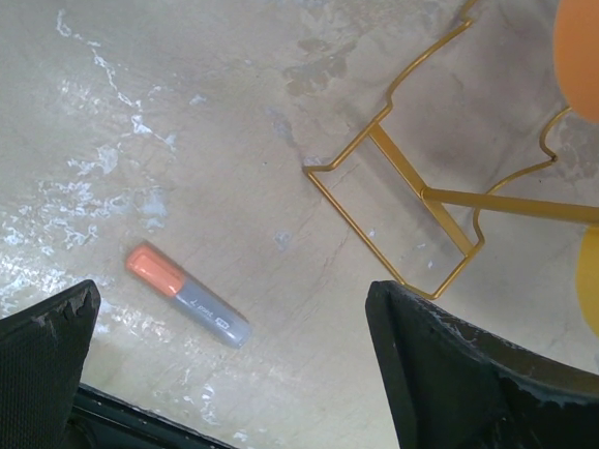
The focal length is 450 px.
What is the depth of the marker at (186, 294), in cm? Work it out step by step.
Physical size ≈ 11.8 cm
Opposite edges: (131, 252), (246, 339)
Size in pixels = √((246 − 131)² + (339 − 252)²) = 144 px
Depth = focal length × physical size / size in pixels = 450 × 11.8 / 144 = 36.9 cm
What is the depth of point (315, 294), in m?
0.39
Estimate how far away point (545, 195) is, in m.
0.45
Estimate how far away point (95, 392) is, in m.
0.35
